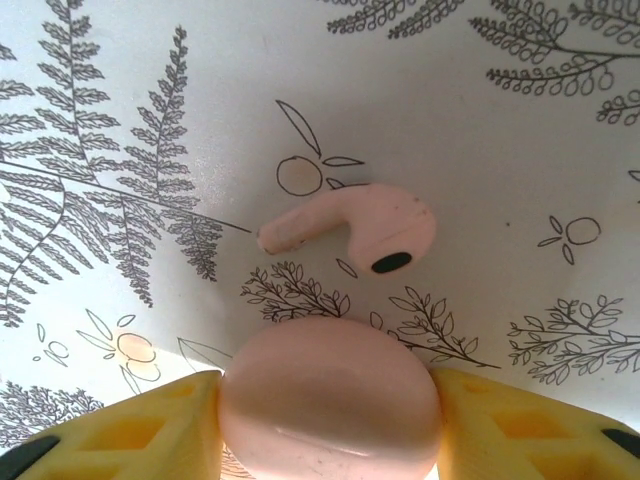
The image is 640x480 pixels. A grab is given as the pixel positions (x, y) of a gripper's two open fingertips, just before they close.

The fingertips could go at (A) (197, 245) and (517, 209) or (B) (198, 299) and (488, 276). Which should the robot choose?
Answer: A

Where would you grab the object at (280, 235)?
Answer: [[325, 68], [395, 323]]

